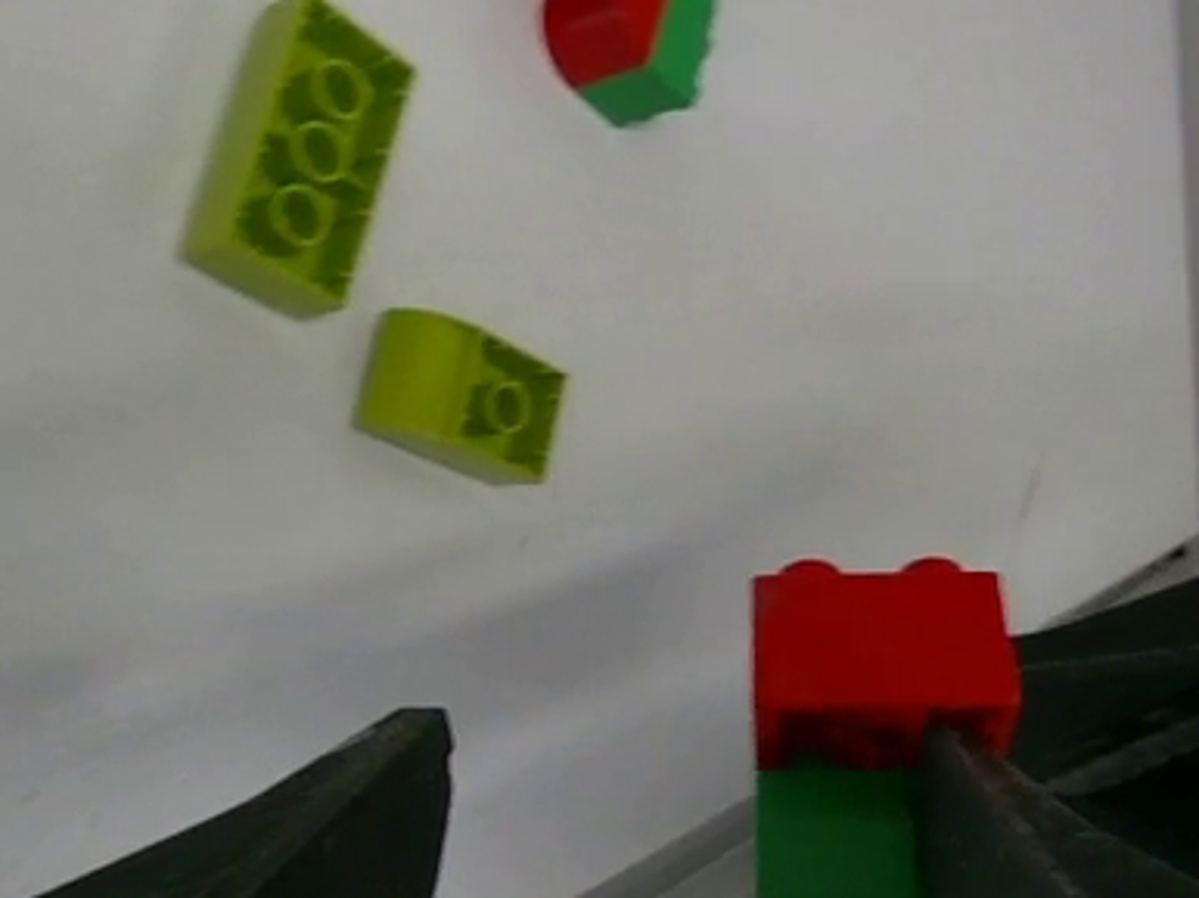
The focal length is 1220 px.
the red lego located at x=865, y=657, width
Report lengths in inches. 1.2 in.
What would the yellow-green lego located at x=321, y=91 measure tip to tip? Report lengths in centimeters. 6.7 cm.
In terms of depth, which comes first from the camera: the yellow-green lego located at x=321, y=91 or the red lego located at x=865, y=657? The red lego.
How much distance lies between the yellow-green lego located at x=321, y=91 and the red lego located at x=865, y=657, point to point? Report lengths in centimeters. 20.4 cm.
